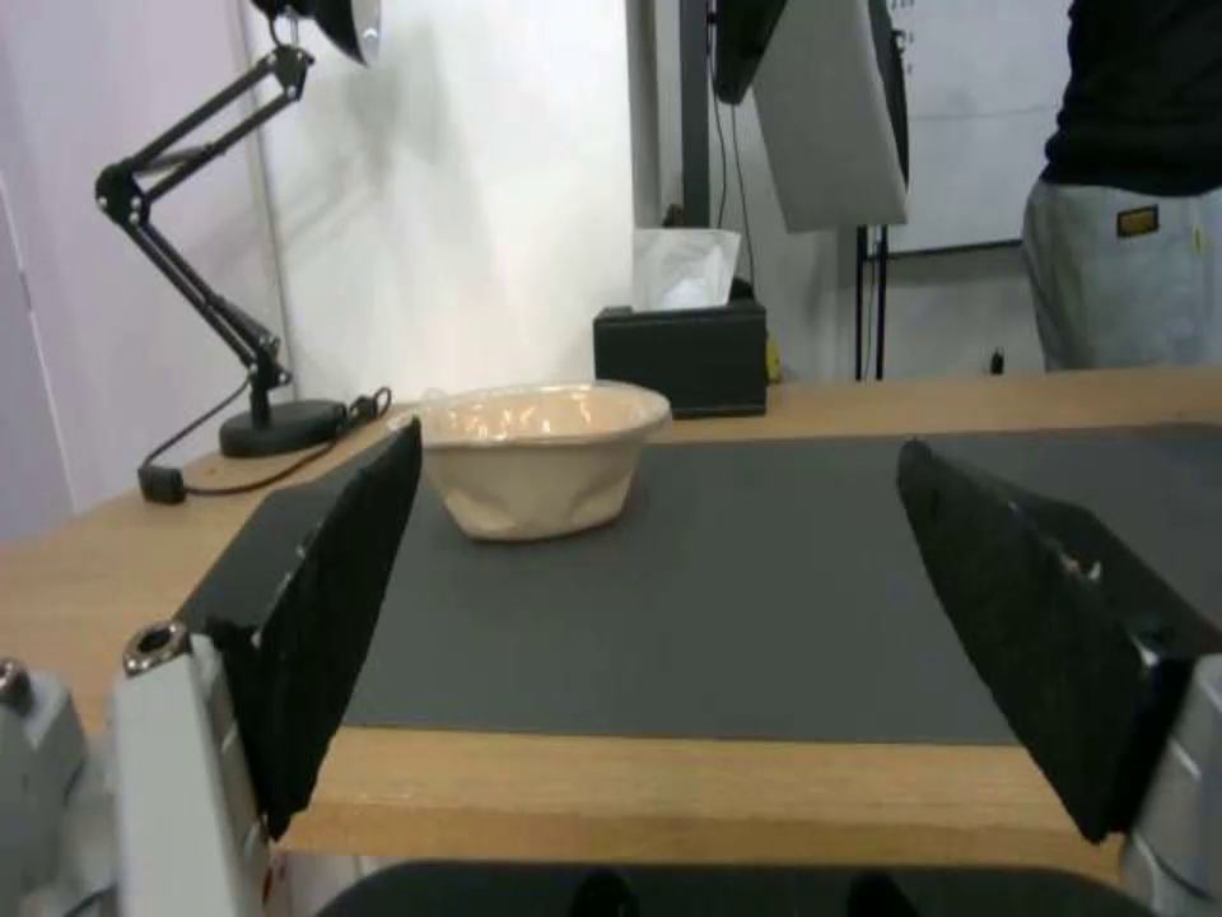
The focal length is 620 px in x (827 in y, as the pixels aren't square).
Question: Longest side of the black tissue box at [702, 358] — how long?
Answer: Measured end to end, the black tissue box at [702, 358] is approximately 19.5 cm.

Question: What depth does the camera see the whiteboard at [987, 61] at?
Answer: From the viewpoint of this photo, the whiteboard at [987, 61] is 244.2 cm away.

